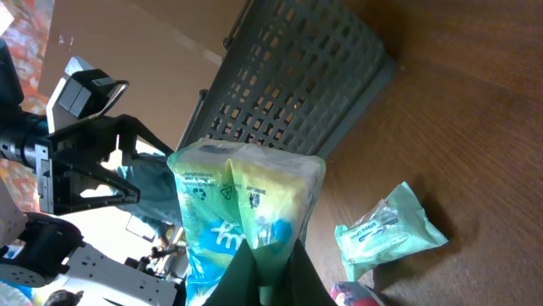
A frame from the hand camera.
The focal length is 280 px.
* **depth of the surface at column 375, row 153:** 442mm
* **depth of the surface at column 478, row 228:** 252mm
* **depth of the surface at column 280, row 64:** 473mm
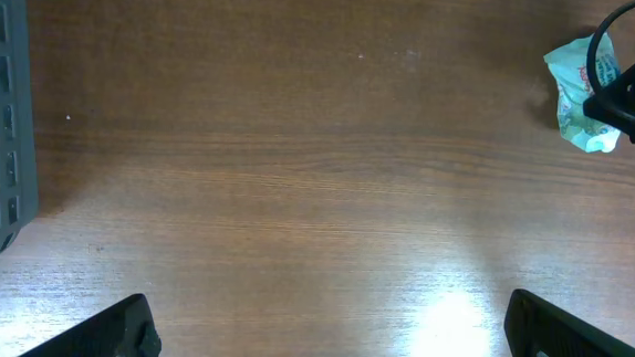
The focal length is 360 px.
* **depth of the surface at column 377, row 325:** 402mm
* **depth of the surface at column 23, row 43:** 321mm
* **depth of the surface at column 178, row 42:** 338mm
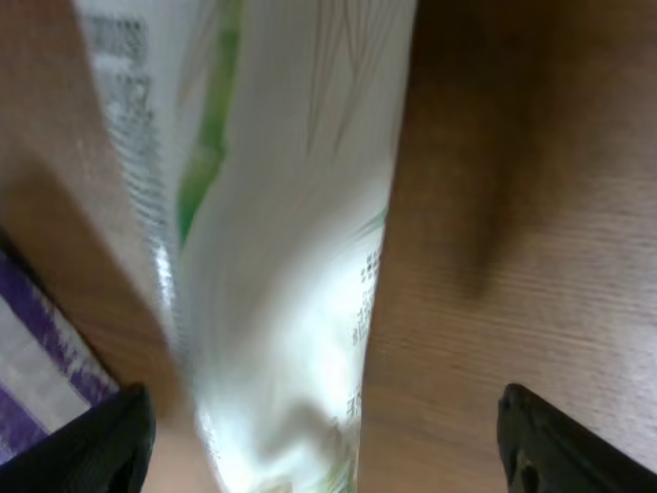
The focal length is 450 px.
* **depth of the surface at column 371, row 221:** 111mm
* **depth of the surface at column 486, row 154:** 96mm
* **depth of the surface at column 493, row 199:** 100mm
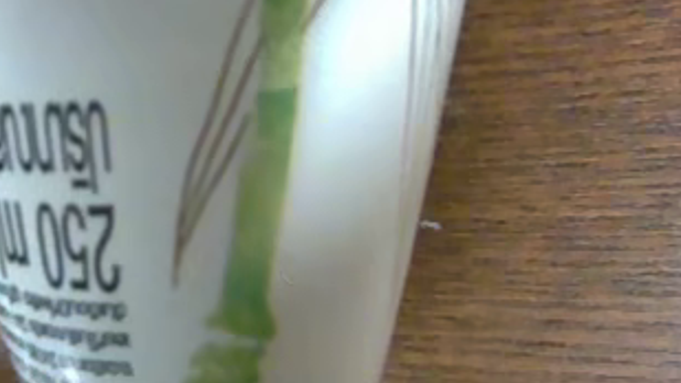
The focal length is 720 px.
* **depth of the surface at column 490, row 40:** 88mm
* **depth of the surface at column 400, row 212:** 67mm
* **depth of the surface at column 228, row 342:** 57mm
